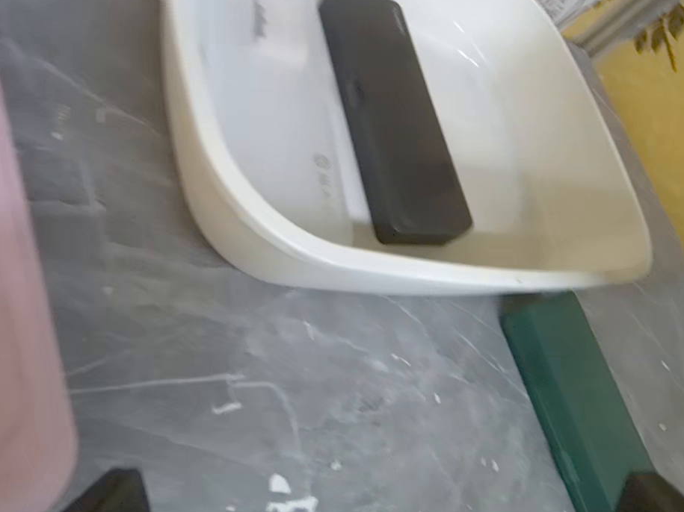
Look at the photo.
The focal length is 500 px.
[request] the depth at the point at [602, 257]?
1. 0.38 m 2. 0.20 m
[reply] 1
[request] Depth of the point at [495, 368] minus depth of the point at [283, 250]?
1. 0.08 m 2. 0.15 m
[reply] 2
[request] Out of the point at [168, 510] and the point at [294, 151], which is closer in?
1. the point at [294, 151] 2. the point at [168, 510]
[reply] 2
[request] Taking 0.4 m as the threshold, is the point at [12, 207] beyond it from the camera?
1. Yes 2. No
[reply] 2
